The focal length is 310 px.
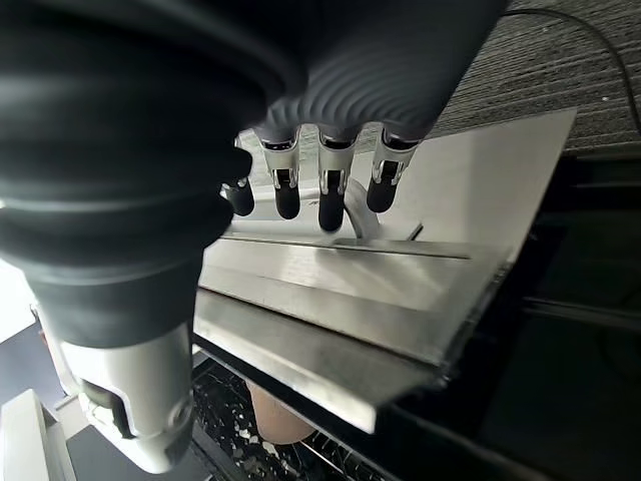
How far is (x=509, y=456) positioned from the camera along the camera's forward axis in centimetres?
11.6

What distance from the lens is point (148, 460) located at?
80 millimetres

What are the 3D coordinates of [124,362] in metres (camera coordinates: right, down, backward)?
(-0.036, 0.021, -0.063)

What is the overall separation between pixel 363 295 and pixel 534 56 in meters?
0.595

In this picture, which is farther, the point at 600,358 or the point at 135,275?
the point at 600,358

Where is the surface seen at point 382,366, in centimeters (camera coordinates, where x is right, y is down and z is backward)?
(2.7, 3.9, -11.2)

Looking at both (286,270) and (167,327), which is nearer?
(167,327)

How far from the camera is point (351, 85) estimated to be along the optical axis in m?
0.075

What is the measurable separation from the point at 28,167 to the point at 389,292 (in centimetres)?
12.5

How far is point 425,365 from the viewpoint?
4.26 inches

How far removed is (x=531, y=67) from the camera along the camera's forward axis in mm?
511

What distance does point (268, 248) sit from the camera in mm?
212

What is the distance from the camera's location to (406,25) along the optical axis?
2.27 inches

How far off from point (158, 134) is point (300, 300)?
11.8 cm

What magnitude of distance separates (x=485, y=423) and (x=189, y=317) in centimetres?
12.3

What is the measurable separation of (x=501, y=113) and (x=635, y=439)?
609mm

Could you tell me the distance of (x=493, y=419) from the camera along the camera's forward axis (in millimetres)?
126

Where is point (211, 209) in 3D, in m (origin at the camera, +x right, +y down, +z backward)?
(-0.018, -0.009, -0.061)

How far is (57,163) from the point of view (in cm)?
4.3

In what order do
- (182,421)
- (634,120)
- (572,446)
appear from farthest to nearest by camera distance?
(634,120), (572,446), (182,421)

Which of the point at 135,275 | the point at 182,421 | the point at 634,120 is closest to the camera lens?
the point at 135,275

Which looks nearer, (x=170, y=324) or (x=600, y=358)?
(x=170, y=324)
